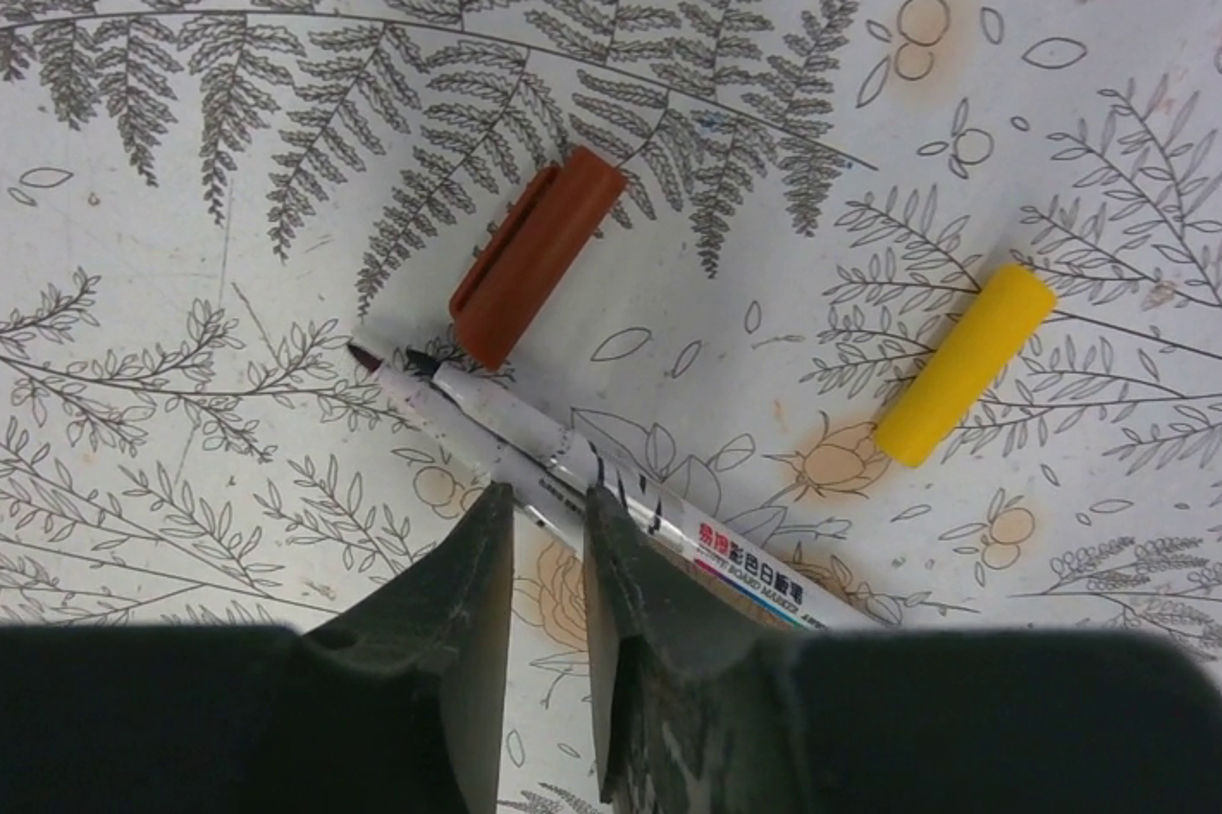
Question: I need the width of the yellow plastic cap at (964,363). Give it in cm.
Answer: 1.3 cm.

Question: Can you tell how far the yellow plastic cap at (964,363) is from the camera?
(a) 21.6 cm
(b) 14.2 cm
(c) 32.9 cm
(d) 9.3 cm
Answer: b

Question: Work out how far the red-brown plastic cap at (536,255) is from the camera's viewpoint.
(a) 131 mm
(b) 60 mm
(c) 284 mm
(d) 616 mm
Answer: a

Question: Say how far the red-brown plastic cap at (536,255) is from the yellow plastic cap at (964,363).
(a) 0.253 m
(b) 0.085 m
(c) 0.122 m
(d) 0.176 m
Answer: b

